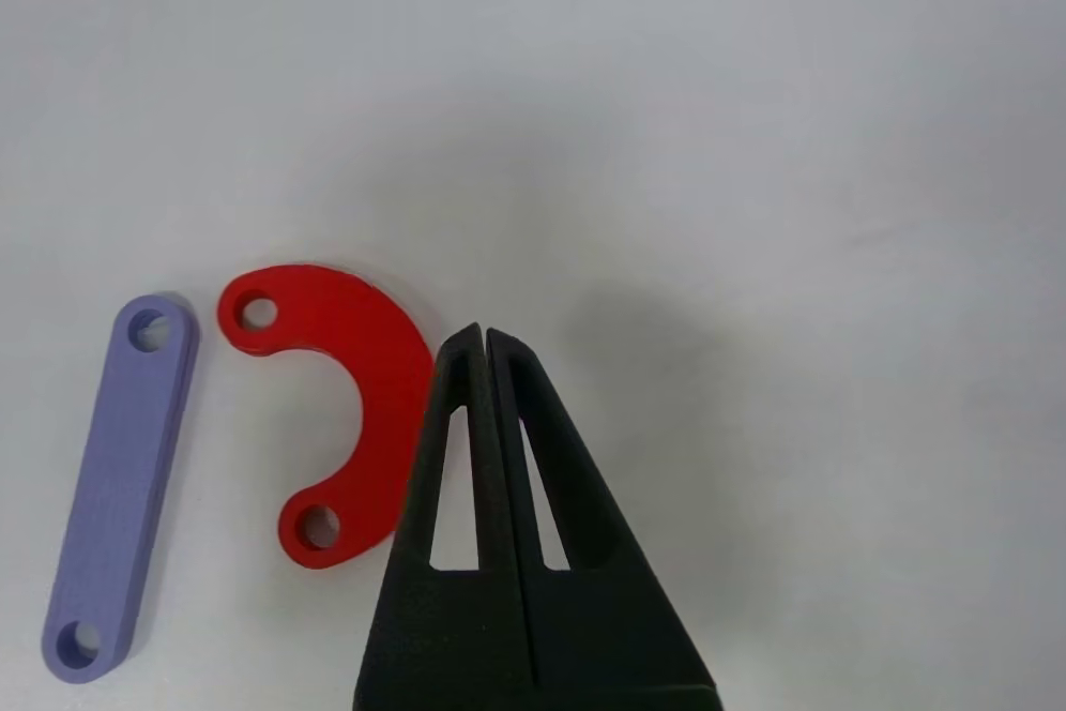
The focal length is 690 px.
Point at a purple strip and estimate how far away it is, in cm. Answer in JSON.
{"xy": [121, 487], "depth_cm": 15.5}
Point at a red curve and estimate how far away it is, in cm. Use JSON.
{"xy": [393, 401], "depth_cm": 15.4}
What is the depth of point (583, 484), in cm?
9.5
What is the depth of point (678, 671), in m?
0.068
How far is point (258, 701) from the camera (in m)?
0.155
